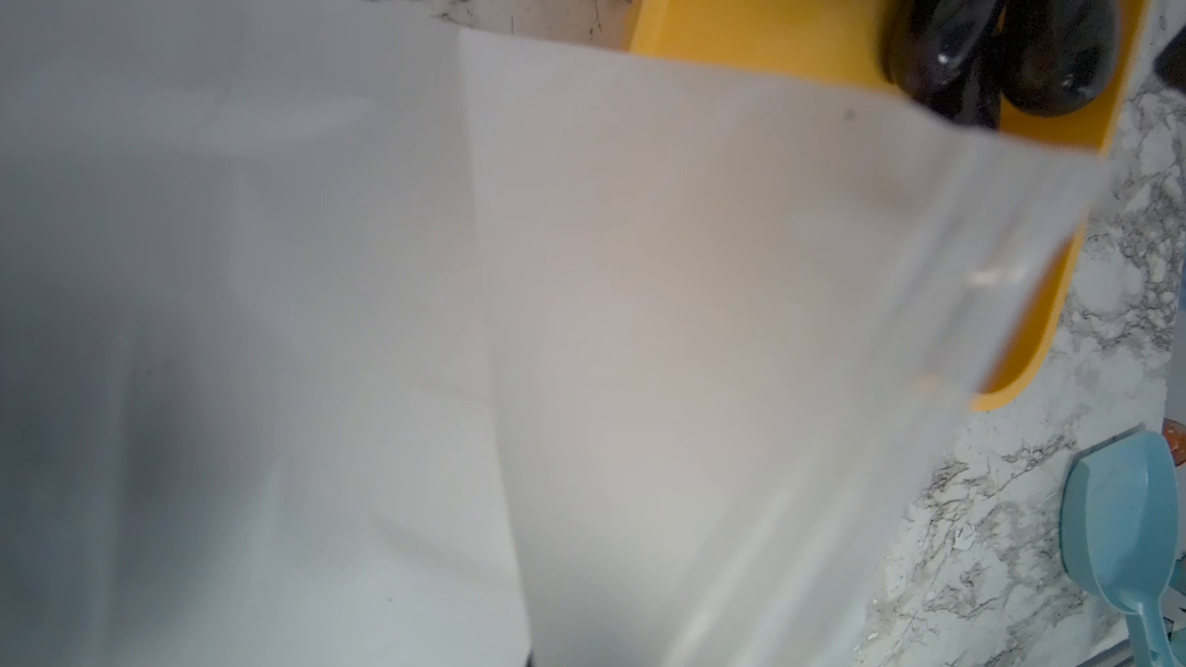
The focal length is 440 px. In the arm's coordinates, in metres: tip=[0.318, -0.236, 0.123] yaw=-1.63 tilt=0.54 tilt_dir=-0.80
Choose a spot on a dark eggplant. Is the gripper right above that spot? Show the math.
Dark eggplant: at (1062, 35)
Going straight down, the gripper lands at: (479, 430)
Gap right in the picture ≈ 0.245 m
Gap up in the picture ≈ 0.164 m
Picture right, in the arm's axes = (cos(yaw), sin(yaw)) = (cos(-1.63), sin(-1.63)) = (-0.059, -0.998)
Picture up, in the arm's axes = (-sin(yaw), cos(yaw)) = (0.998, -0.059)
Move = gap right · picture right + gap up · picture up = 0.245 · (-0.059, -0.998) + 0.164 · (0.998, -0.059) = (0.149, -0.254) m
New position = tip + move = (0.318, -0.236) + (0.149, -0.254) = (0.467, -0.490) m
Distance to move = √(0.149² + (-0.254)²) = 0.294 m
Lined up (within 0.02 m)? 0.294 ≥ 0.02, so no
